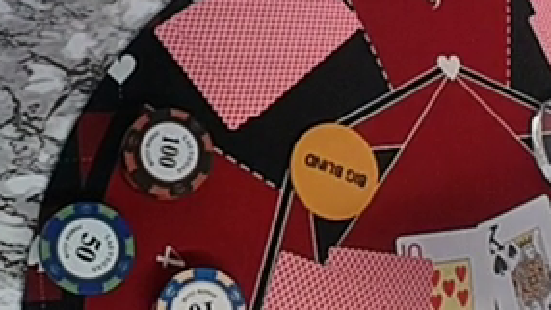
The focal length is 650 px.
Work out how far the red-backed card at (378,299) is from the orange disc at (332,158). 7.6 cm.
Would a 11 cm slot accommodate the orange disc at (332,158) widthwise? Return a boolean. True
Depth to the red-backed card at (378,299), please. 30.7 cm.
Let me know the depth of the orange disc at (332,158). 31.9 cm.
